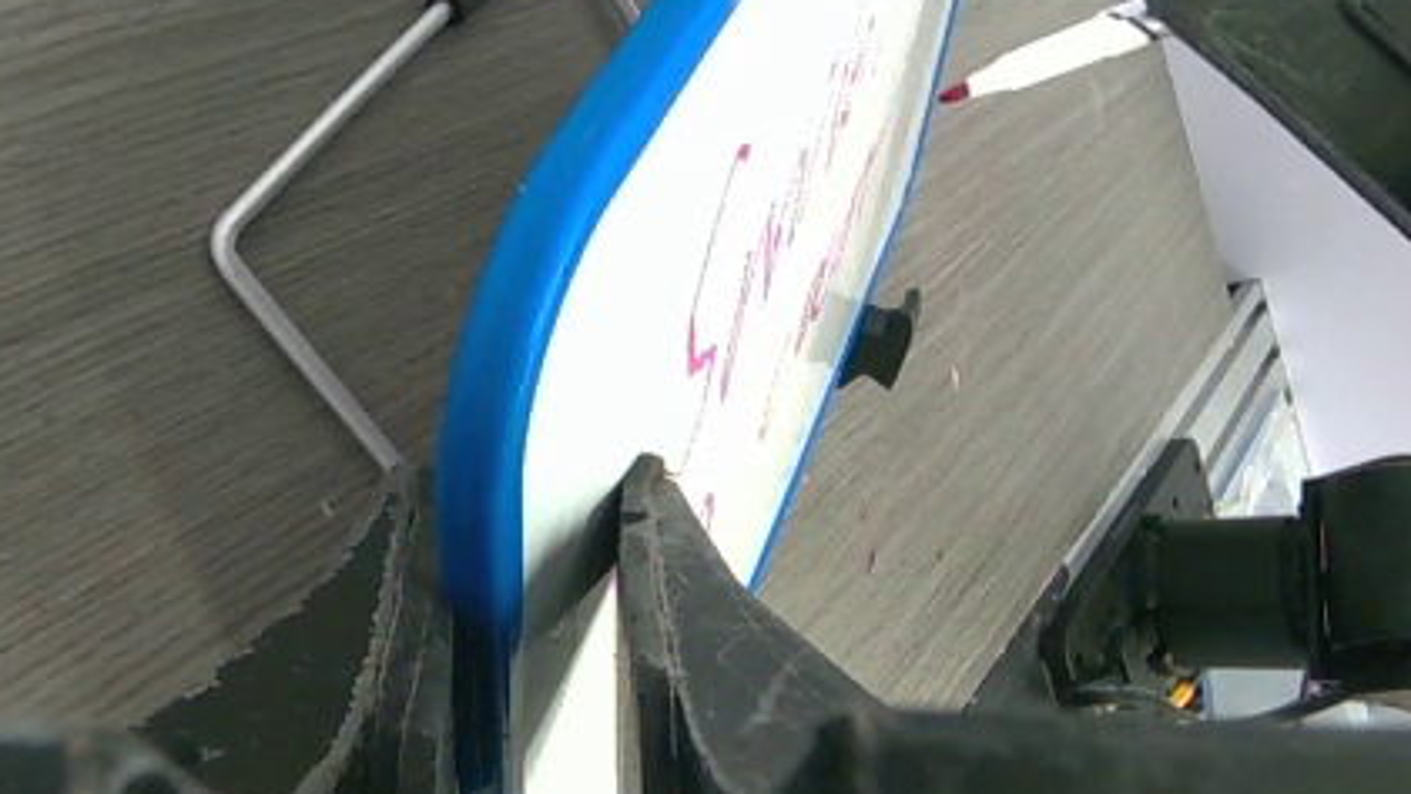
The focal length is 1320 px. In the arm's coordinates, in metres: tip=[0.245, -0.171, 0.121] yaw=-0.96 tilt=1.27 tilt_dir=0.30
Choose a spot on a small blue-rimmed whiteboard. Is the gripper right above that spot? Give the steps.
Small blue-rimmed whiteboard: at (702, 229)
Spot straight below the gripper: (78, 563)
Error right in the picture ≈ 0.003 m
Error up in the picture ≈ 0.027 m
Picture right, in the arm's axes = (cos(yaw), sin(yaw)) = (cos(-0.96), sin(-0.96)) = (0.574, -0.819)
Picture up, in the arm's axes = (-sin(yaw), cos(yaw)) = (0.819, 0.574)
Move = error right · picture right + error up · picture up = 0.003 · (0.574, -0.819) + 0.027 · (0.819, 0.574) = (0.024, 0.013) m
Target = tip + move = (0.245, -0.171) + (0.024, 0.013) = (0.269, -0.158) m
Length of the move = √(0.024² + 0.013²) = 0.027 m
Lined up (within 0.02 m)? 0.027 ≥ 0.02, so no
